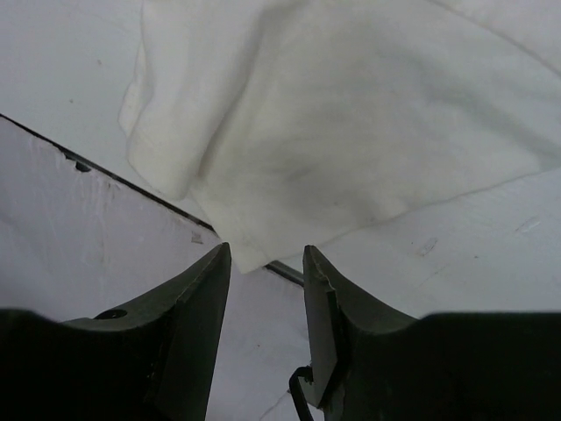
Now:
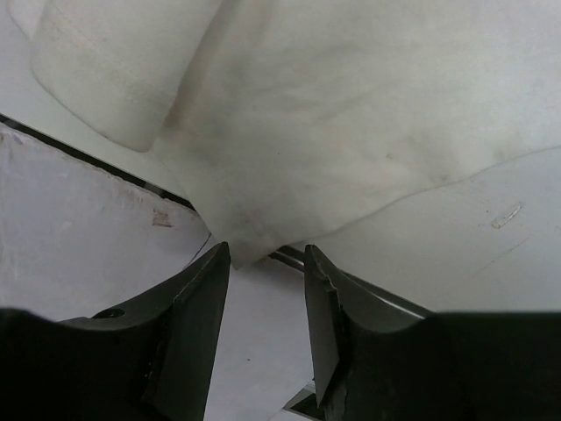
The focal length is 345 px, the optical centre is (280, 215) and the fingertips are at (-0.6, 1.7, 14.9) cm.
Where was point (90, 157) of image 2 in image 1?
[156, 197]
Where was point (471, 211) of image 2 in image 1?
[399, 243]
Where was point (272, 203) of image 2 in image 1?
[262, 232]
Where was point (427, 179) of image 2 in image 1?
[363, 219]
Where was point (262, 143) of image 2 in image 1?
[254, 193]
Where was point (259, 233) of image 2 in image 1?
[255, 250]
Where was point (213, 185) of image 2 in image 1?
[226, 218]
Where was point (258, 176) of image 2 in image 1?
[252, 214]
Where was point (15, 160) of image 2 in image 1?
[115, 199]
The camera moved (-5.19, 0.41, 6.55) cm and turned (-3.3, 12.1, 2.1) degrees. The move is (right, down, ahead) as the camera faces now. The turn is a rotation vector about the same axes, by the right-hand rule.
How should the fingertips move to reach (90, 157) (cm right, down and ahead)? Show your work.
Match in image 1: (156, 197)
Lens distortion: small
Without the rotation = (156, 197) rotated by (3.3, -12.1, -2.1) degrees = (64, 180)
Disparity in x = 64 - 90 = -26 px
Pixels from centre = 64 - 280 = -216 px
Depth = (focal length · move right - pixels from centre · move ahead) / disparity = (345 · (-5.19) - (-216) · 6.55) / (-26) = (-1790.55 - (-1414.8)) / (-26) = -375.75 / (-26) = 14.5 cm
Right of the camera = (x - centre x) · depth / focal length = (90 - 280) · 14.5 / 345 = -8.0 cm
Down from the camera = (y - centre y) · depth / focal length = (157 - 215) · 14.5 / 345 = -2.4 cm
From the fingertips = (right, down, depth) - fingertips = (-8.0, -2.4, 14.5) - (-0.6, 1.7, 14.9) = (-7.4, -4.1, -0.4) cm
If I closed now, would that point be between the fingertips? no
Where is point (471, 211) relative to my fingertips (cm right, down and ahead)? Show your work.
Match in image 1: (399, 243)
Lens distortion: small
Without the rotation = (399, 243) rotated by (3.3, -12.1, -2.1) degrees = (322, 219)
Disparity in x = 322 - 471 = -149 px
Pixels from centre = 322 - 280 = 42 px
Depth = (focal length · move right - pixels from centre · move ahead) / disparity = (345 · (-5.19) - 42 · 6.55) / (-149) = (-1790.55 - 275.1) / (-149) = -2065.65 / (-149) = 13.9 cm
Right of the camera = (x - centre x) · depth / focal length = (471 - 280) · 13.9 / 345 = 7.7 cm
Down from the camera = (y - centre y) · depth / focal length = (211 - 215) · 13.9 / 345 = -0.2 cm
From the fingertips = (right, down, depth) - fingertips = (7.7, -0.2, 13.9) - (-0.6, 1.7, 14.9) = (8.3, -1.9, -1.0) cm
If I closed now, would that point be between the fingertips? no
